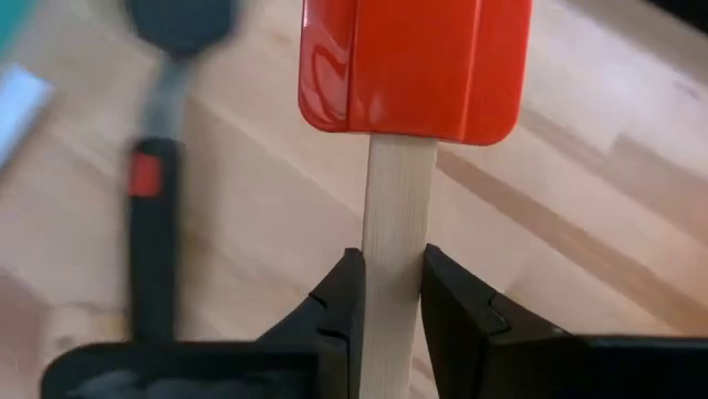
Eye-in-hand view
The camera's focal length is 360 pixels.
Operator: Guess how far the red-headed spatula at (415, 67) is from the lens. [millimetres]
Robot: around 94 mm
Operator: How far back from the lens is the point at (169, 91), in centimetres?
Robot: around 20.2 cm
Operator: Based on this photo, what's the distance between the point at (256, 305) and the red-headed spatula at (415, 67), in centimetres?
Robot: around 14.7 cm
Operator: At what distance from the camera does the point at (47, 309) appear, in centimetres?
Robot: around 19.1 cm
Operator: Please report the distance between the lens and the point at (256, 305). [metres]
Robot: around 0.187 m
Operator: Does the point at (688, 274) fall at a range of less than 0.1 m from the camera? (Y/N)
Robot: N
